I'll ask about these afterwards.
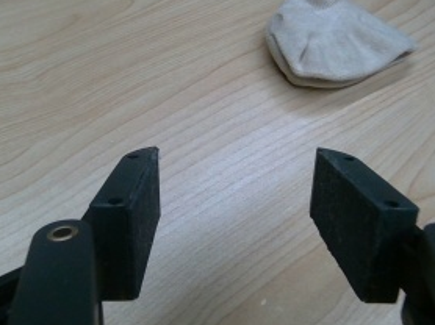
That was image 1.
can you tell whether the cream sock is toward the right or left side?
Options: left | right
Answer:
right
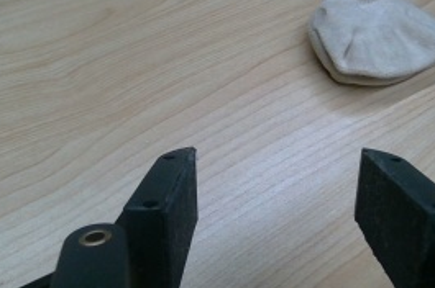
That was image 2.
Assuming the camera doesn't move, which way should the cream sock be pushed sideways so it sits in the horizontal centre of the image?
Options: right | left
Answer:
left
